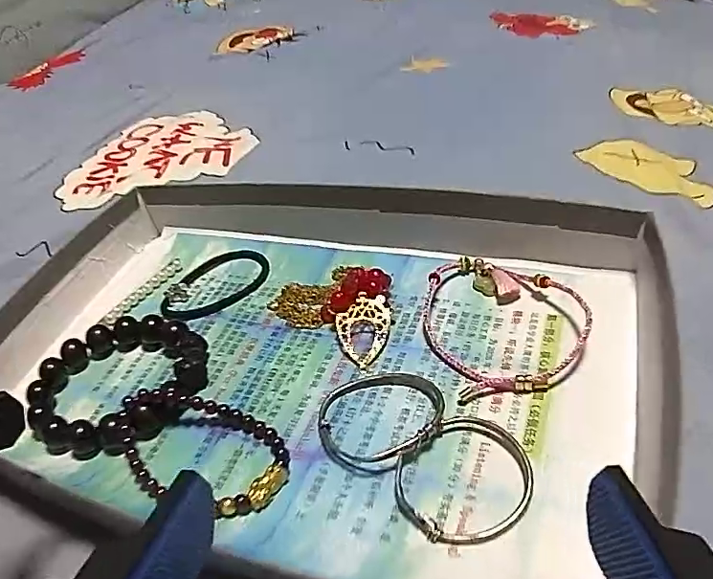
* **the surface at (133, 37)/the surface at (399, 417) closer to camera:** The surface at (399, 417)
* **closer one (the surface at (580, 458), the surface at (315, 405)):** The surface at (580, 458)
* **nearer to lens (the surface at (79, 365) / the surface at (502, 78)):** The surface at (79, 365)
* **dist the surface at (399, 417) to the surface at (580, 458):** 7.0cm
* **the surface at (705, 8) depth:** 74.0cm
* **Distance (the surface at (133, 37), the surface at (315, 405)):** 73.8cm
